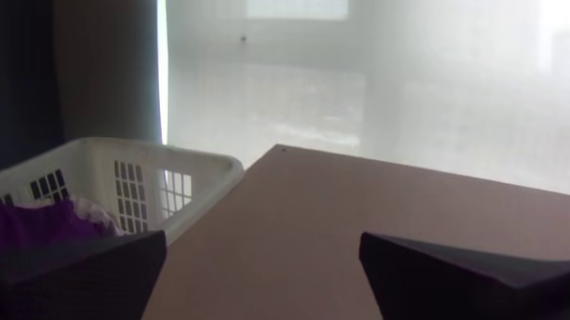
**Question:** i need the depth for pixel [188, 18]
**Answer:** approximately 731 mm

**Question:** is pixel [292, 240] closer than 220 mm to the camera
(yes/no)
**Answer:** no

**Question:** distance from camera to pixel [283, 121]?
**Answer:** approximately 731 mm

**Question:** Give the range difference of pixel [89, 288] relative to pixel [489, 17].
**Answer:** approximately -459 mm

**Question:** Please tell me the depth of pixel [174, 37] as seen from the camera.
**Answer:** approximately 760 mm

